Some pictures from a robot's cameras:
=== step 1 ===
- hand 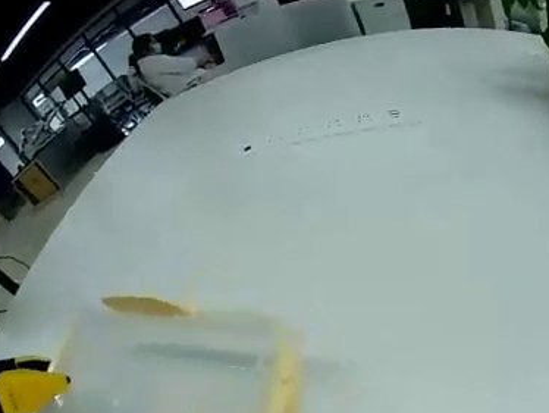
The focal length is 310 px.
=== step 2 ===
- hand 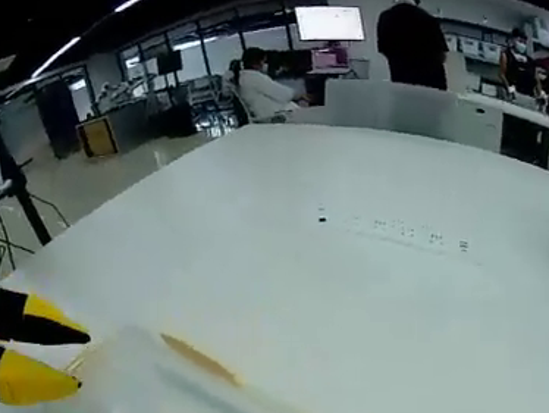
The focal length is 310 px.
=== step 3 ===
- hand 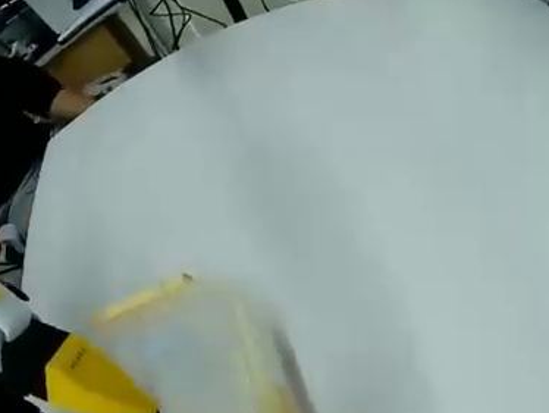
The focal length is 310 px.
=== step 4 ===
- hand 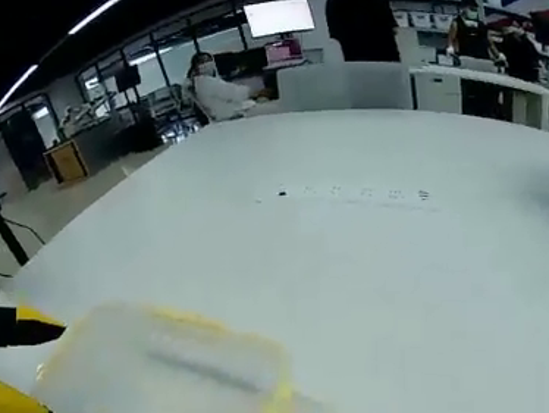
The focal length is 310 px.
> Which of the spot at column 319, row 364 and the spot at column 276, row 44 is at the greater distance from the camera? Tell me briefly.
The spot at column 276, row 44.
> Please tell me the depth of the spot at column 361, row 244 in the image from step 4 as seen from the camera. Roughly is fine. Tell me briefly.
Depth: 1 foot.
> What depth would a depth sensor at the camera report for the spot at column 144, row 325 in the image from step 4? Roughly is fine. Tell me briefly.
1 foot from the camera.
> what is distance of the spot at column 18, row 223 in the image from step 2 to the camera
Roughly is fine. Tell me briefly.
8 feet or so.
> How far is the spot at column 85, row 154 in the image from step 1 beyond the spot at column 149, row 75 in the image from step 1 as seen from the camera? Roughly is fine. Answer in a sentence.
That's about 7 feet.
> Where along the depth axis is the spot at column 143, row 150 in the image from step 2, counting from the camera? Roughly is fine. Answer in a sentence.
Its depth is about 14 feet.
